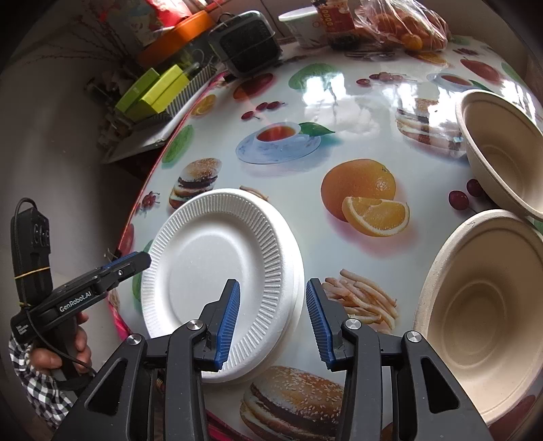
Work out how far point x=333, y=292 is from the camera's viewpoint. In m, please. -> Approx. 0.141 meters.
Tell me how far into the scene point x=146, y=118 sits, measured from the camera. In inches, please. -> Approx. 19.7 inches.
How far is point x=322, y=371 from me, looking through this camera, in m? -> Approx. 0.121 meters.
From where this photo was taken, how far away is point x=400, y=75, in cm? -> Approx. 18.5 centimeters.
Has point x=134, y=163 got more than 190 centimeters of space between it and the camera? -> No.
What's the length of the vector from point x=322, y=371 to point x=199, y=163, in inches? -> Approx. 11.5 inches.
